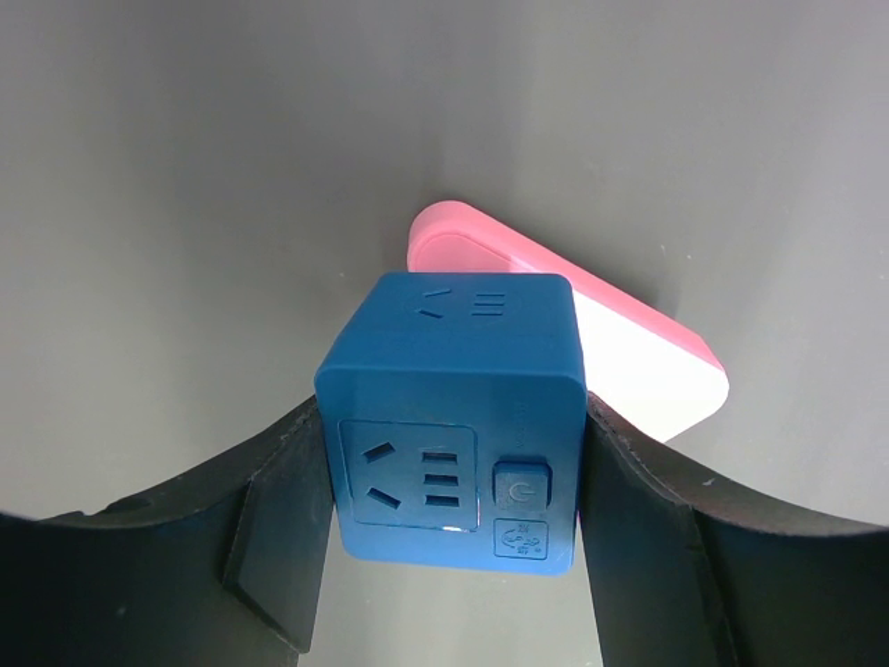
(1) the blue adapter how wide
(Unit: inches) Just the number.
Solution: 2.2
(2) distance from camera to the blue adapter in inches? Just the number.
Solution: 4.3
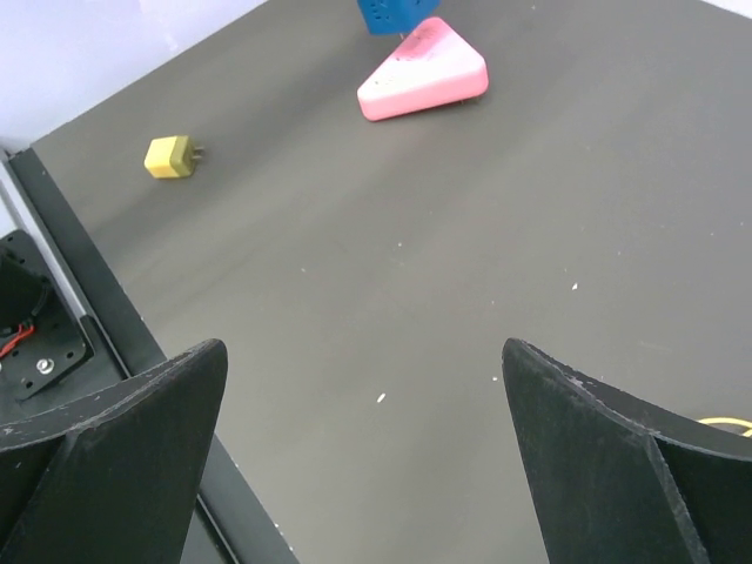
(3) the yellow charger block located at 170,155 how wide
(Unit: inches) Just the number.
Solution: 2.0
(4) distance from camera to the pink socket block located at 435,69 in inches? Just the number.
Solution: 18.6
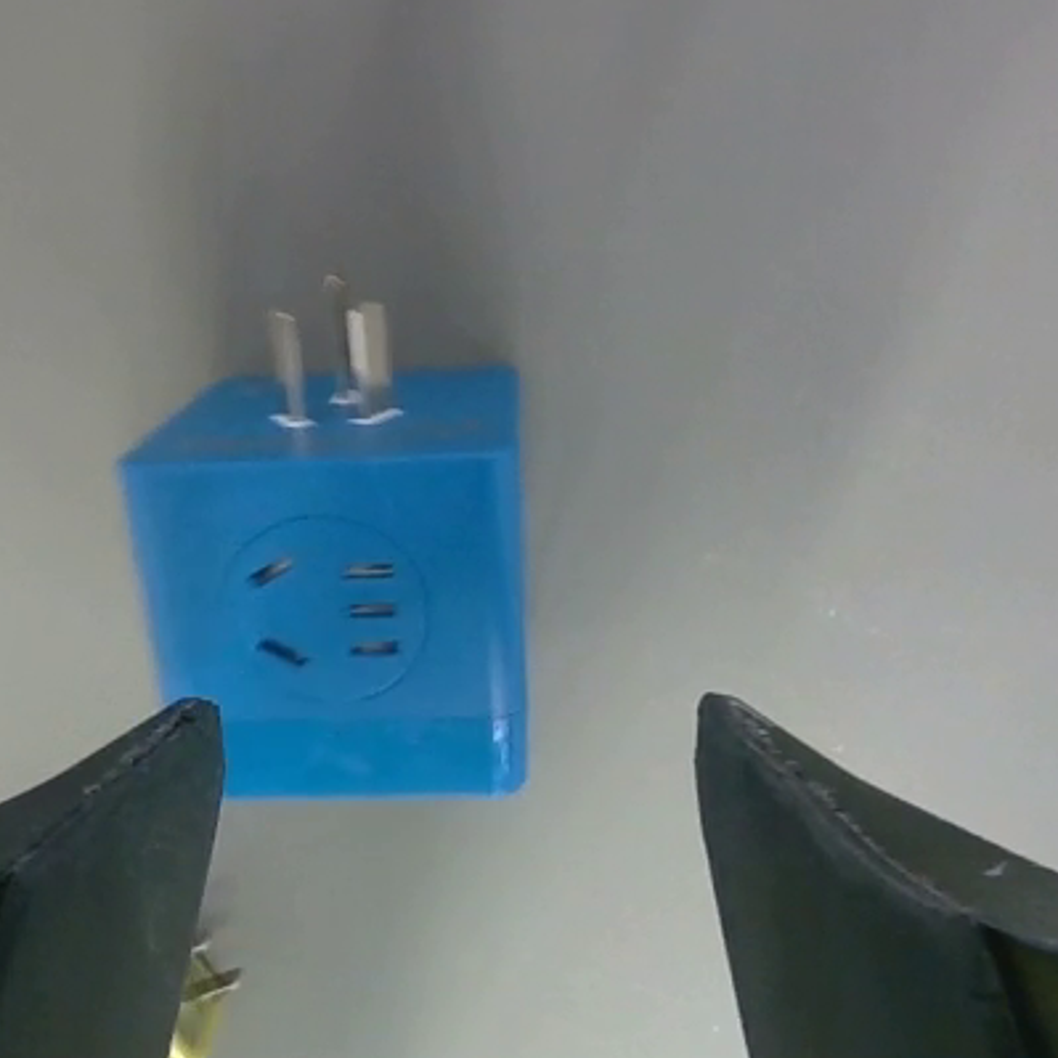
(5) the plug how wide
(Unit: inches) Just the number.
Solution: 2.2
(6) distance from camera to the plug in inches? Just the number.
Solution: 5.9
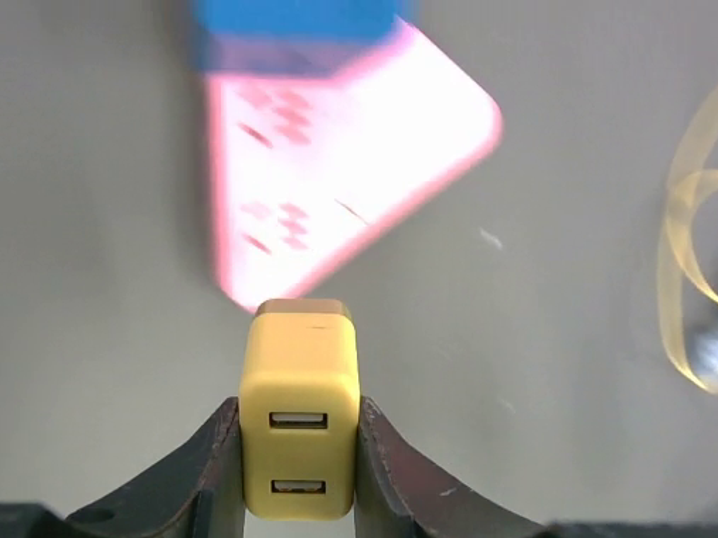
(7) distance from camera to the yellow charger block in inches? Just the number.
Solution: 4.5
